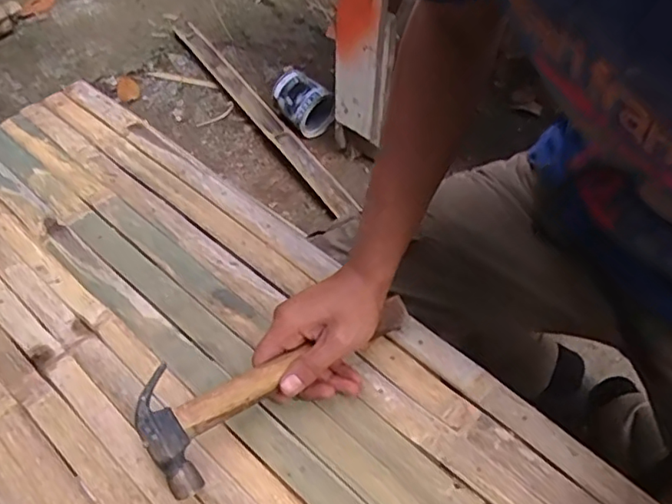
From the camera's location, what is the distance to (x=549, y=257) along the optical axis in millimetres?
661

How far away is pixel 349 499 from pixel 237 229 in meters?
0.294

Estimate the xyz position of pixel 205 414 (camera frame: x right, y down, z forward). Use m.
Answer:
(-0.099, 0.123, 0.439)

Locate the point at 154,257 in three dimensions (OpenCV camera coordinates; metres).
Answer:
(-0.185, 0.006, 0.595)

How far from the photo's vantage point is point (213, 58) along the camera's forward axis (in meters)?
1.579

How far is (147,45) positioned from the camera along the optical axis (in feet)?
5.204

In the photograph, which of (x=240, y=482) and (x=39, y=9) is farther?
(x=39, y=9)

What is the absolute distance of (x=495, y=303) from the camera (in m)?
0.667

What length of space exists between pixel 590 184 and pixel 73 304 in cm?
48.4

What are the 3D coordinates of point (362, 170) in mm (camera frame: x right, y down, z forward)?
(60, -189, 1344)

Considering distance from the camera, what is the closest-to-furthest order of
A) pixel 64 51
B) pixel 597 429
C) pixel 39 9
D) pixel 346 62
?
pixel 597 429 → pixel 346 62 → pixel 64 51 → pixel 39 9

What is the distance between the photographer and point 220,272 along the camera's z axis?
1.907 feet

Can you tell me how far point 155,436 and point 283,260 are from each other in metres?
0.226

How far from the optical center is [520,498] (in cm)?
45.6

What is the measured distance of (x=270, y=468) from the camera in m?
0.468

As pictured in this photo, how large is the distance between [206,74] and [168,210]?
1.020 m

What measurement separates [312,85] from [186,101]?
0.338 meters

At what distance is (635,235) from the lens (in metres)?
0.484

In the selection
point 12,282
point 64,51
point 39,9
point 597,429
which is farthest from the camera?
point 39,9

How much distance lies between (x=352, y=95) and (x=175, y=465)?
90.1cm

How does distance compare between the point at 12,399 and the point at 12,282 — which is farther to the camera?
the point at 12,282

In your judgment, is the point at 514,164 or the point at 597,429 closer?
the point at 514,164

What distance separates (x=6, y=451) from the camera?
0.462 meters
